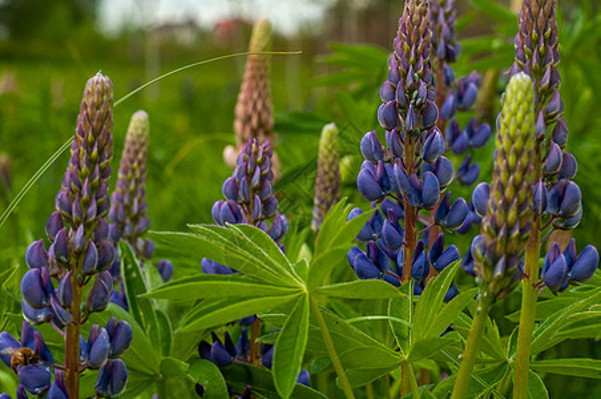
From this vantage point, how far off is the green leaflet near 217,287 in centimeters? 55.4cm.
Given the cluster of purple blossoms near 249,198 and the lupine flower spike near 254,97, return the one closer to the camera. The cluster of purple blossoms.
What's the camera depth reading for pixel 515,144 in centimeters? 52.3cm.
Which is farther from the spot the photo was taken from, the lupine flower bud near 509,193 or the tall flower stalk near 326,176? The tall flower stalk.
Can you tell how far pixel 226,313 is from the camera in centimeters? 55.0cm.
